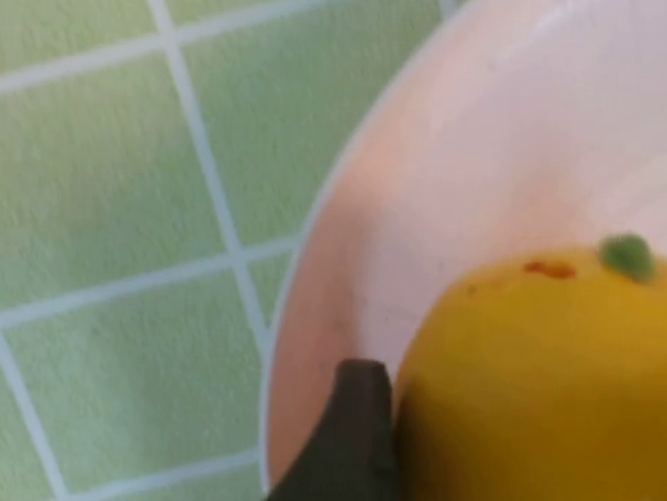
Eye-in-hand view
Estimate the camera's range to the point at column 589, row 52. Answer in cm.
Estimated at 14.4 centimeters.
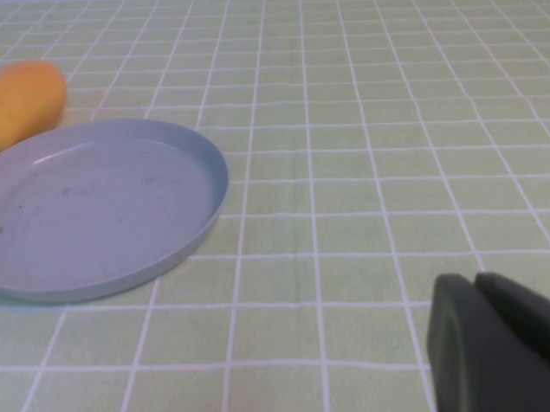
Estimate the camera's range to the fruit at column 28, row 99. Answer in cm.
Estimated at 43.4 centimeters.
